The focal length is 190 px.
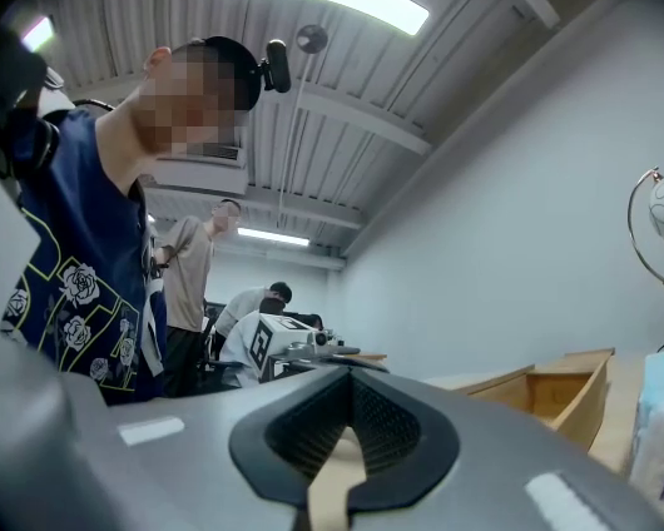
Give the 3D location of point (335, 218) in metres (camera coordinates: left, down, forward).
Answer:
(-0.049, -0.821, 3.254)

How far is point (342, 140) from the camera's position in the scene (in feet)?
6.991

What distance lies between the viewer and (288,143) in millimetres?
1841

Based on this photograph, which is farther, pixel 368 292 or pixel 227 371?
pixel 368 292

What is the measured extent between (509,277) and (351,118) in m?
1.910

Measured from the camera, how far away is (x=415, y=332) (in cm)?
170.6

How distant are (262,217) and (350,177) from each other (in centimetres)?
198.9

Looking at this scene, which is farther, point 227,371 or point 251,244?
point 251,244

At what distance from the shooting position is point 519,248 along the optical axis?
0.876 metres

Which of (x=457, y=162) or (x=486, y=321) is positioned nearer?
(x=486, y=321)

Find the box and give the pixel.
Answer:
[559,392]

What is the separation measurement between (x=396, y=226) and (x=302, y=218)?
2017 millimetres

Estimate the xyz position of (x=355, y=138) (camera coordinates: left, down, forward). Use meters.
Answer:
(-0.256, -1.562, 2.077)

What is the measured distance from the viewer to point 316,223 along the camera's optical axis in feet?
12.750

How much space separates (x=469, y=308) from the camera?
1184 mm

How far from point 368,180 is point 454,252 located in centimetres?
182.3

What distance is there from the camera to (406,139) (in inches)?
67.87

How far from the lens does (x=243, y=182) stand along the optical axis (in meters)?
2.629
